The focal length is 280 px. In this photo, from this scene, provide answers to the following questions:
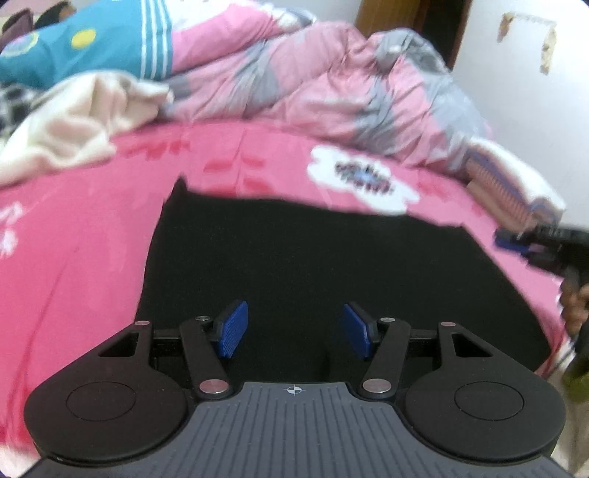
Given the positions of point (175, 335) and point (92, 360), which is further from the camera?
point (175, 335)

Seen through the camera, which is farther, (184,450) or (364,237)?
(364,237)

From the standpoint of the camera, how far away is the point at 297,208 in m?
0.324

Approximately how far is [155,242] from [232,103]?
466mm

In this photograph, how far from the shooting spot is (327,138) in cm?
62.1

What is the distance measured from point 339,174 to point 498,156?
459 mm

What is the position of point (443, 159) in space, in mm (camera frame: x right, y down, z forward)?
(422, -237, 678)

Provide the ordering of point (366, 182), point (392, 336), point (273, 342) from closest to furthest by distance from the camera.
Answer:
point (392, 336)
point (273, 342)
point (366, 182)

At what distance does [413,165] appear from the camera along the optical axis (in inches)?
26.40

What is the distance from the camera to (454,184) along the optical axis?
0.683 meters

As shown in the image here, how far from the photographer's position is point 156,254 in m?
0.208

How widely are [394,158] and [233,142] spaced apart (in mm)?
408

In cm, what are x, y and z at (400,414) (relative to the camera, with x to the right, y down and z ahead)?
(2.5, 4.0, 5.2)

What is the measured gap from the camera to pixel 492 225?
53.4 centimetres

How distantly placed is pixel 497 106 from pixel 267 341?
198.5cm

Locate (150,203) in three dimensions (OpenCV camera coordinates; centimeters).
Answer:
(-16.6, -4.5, 28.4)

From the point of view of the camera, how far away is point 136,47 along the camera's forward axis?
1.329 ft

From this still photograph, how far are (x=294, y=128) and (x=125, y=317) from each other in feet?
1.877

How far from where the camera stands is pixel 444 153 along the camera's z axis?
2.198 ft

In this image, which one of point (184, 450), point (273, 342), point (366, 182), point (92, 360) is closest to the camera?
point (184, 450)

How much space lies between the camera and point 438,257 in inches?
12.72

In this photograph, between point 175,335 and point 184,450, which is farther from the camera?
point 175,335

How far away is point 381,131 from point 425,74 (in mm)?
363
